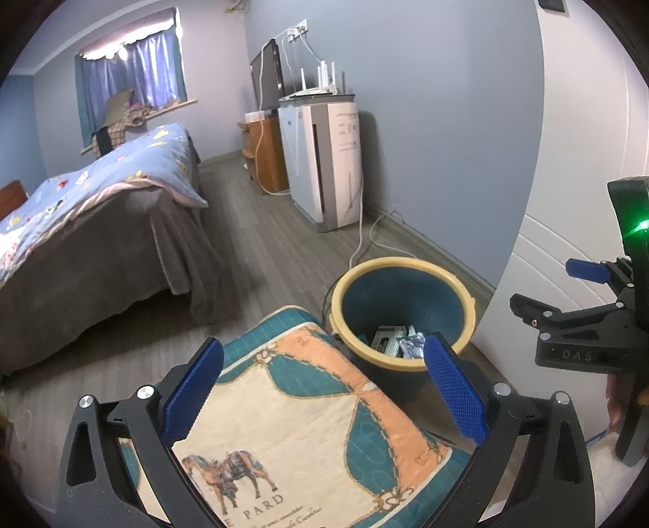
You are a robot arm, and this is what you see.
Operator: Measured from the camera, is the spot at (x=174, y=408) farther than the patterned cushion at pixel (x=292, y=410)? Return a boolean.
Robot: False
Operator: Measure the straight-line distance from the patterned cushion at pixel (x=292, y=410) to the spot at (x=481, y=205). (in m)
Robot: My estimate is 0.697 m.
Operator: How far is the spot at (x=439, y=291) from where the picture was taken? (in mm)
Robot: Roughly 479 mm from the viewpoint.
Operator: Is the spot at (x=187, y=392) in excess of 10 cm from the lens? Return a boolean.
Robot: False
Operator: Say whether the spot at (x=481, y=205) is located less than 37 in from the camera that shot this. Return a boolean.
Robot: True
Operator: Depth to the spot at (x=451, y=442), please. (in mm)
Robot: Roughly 406 mm from the viewpoint.
